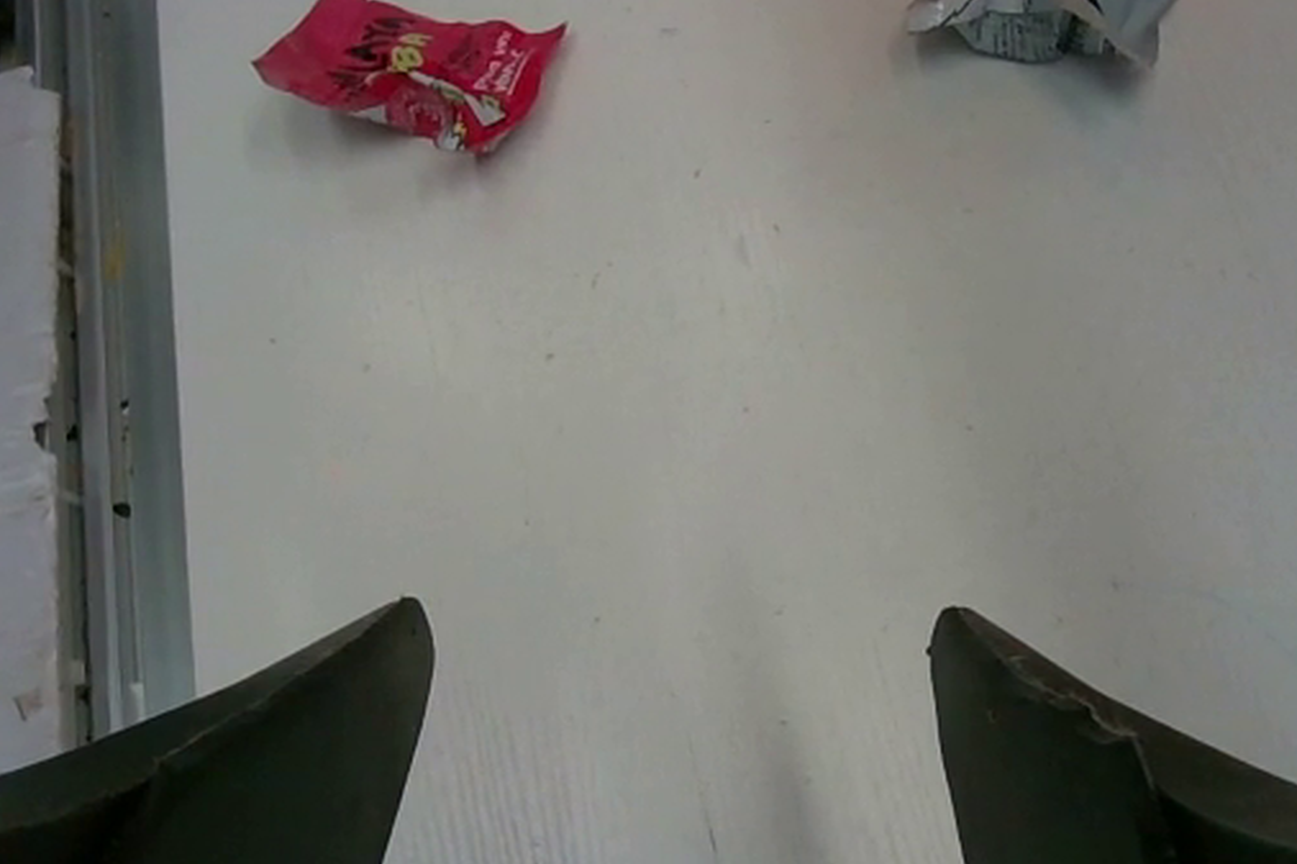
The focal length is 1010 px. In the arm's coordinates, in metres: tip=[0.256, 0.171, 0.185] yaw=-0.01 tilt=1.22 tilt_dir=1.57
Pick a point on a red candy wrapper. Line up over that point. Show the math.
Red candy wrapper: at (454, 83)
Where the gripper would land: (716, 752)
Offset right in the image ≈ -0.099 m
Offset up in the image ≈ 0.243 m
Image right, in the arm's axes = (cos(yaw), sin(yaw)) = (cos(-0.01), sin(-0.01)) = (1.000, -0.010)
Image up, in the arm's axes = (-sin(yaw), cos(yaw)) = (0.010, 1.000)
Move = offset right × image right + offset up × image up = -0.099 × (1.000, -0.010) + 0.243 × (0.010, 1.000) = (-0.097, 0.244) m
Goal = tip + move = (0.256, 0.171) + (-0.097, 0.244) = (0.159, 0.415) m
Distance to move = √((-0.097)² + 0.244²) = 0.263 m
Already lined up (within 0.02 m)? 0.263 ≥ 0.02, so no
